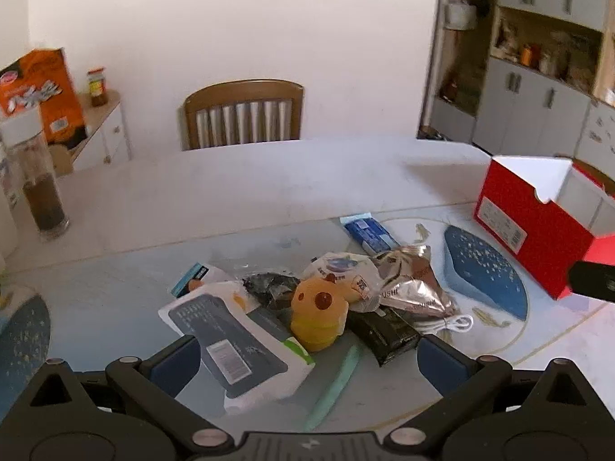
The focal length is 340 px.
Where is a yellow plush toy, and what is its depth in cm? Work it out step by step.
Pixel: (317, 315)
Edge pixels: (290, 310), (345, 321)
Apparent span = √((345 - 290)² + (321 - 310)²) = 56 px
Physical span ≈ 4.9 cm
Distance = focal length · physical span / apparent span = 340 · 4.9 / 56 = 29.8 cm
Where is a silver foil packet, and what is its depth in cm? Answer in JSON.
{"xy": [417, 284], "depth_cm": 33.4}
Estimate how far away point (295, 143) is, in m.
0.70
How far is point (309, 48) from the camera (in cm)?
112.4
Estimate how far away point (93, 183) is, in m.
0.54
